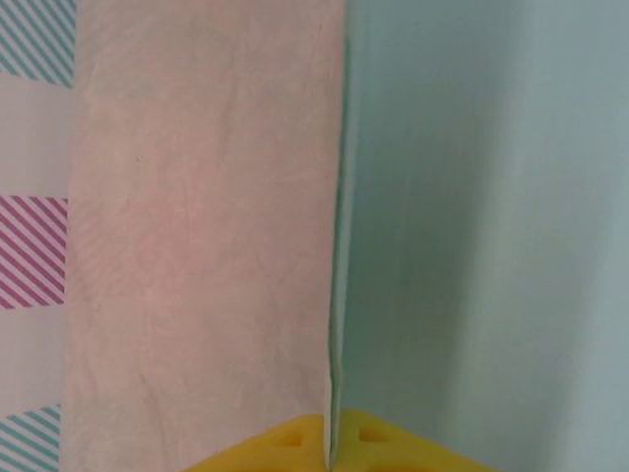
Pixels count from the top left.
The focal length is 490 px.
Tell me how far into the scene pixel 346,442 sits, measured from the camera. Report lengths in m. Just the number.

0.08

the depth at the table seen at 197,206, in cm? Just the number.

27

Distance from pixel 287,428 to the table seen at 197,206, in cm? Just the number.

21

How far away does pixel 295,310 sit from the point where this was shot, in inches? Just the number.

9

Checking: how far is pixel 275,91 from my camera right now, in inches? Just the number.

9

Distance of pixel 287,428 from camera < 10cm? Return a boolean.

True

